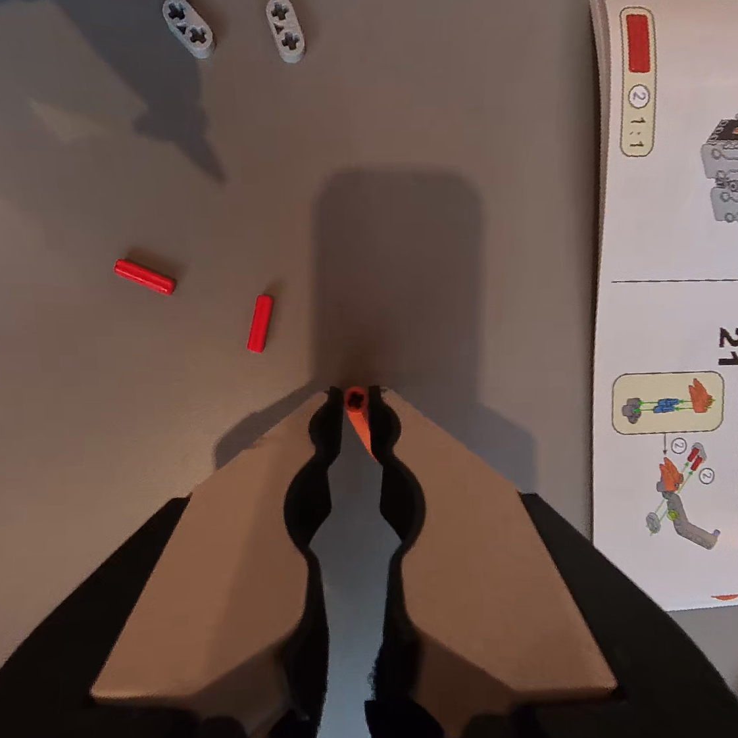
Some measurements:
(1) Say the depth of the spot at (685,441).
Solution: 16.3 cm.
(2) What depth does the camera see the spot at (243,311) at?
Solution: 15.6 cm.
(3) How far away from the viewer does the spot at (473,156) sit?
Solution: 16.4 cm.
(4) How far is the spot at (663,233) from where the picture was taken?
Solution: 16.2 cm.
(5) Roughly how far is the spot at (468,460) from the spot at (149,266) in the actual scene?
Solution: 10.7 cm.
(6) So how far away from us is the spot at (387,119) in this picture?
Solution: 16.3 cm.
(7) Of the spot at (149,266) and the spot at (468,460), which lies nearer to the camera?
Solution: The spot at (468,460).
